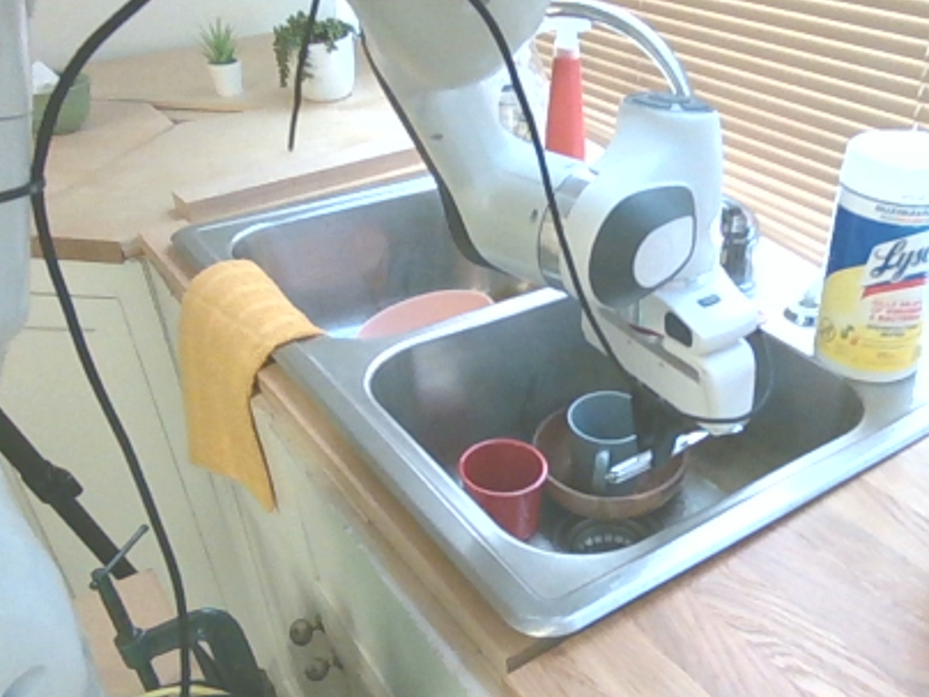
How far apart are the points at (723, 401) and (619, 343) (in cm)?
13.9
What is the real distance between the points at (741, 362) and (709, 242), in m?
0.097
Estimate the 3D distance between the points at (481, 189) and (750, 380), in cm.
25.9
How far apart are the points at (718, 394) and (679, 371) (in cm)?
5.3
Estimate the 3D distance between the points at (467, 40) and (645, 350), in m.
0.382
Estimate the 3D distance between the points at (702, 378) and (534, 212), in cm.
19.9
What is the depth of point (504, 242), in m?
0.655
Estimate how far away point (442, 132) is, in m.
0.597
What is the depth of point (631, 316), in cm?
74.3
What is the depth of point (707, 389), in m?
0.735
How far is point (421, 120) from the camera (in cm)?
58.3
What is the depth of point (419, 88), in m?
0.514
